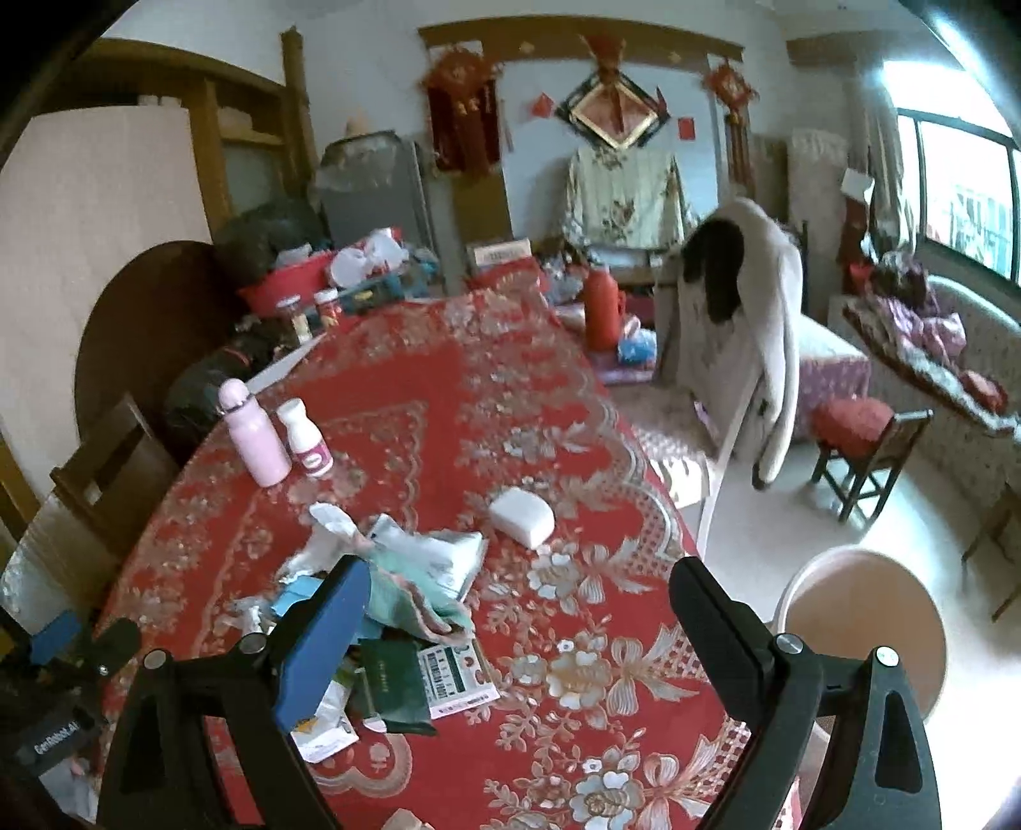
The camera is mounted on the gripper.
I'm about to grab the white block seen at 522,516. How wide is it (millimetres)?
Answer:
66 mm
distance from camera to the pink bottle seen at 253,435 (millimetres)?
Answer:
465 mm
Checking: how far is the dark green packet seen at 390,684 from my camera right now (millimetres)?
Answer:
228 mm
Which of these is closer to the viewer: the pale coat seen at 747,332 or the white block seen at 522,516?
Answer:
The white block
